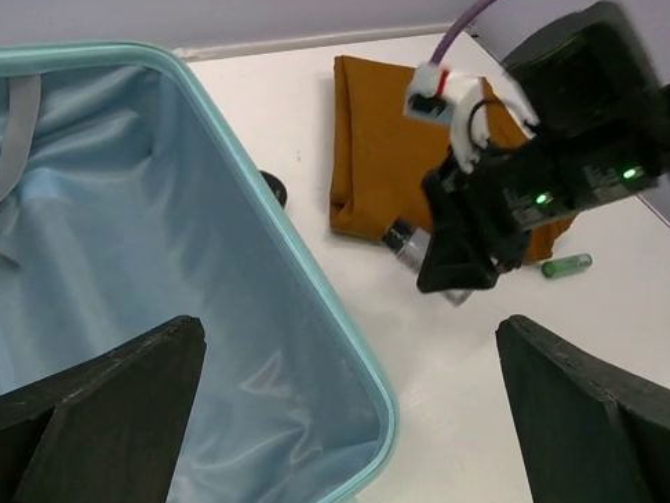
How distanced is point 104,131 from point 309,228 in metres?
0.212

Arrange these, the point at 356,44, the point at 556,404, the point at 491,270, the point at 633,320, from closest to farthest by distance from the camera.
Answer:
the point at 556,404, the point at 491,270, the point at 633,320, the point at 356,44

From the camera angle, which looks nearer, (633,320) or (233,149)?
(233,149)

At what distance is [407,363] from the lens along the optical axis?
0.499m

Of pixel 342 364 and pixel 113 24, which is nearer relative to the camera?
pixel 342 364

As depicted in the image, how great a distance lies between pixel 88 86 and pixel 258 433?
330 millimetres

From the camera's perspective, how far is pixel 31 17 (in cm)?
57.7

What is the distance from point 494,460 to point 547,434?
0.398 m

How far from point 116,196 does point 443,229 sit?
11.91 inches

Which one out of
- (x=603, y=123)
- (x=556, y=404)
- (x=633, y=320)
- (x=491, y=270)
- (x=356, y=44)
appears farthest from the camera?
(x=356, y=44)

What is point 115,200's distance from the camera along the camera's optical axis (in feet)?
1.652

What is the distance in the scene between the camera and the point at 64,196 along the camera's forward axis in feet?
1.574

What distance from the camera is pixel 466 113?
1.201ft

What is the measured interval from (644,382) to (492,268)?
319 millimetres

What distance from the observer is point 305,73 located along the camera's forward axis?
0.726 metres

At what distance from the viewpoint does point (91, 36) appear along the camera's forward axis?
0.626 meters

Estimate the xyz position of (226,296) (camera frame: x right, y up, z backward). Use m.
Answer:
(-0.090, -0.038, -0.461)

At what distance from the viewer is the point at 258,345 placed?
44.4 centimetres

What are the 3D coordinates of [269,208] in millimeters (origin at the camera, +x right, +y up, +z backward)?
(-49, 32, -412)

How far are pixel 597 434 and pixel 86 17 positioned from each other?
2.212ft

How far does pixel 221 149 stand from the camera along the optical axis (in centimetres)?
44.9

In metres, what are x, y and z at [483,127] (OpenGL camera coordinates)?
(0.105, 0.087, -0.375)

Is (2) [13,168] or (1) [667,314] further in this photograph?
(1) [667,314]
